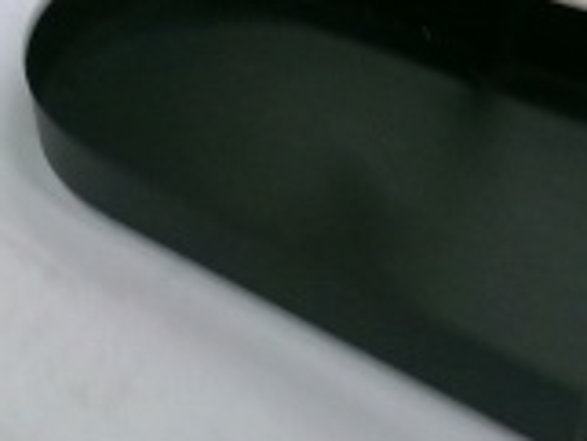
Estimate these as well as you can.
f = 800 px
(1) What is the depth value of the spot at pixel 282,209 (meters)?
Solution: Estimated at 0.27 m.
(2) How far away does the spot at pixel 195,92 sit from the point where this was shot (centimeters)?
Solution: Looks like 31 cm.
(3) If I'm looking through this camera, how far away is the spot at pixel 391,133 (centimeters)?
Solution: It's about 30 cm away.
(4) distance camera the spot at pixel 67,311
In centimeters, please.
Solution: Close to 24 cm.
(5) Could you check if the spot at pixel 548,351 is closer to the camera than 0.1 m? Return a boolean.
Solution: False
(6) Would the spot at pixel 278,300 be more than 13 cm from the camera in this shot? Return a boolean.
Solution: True
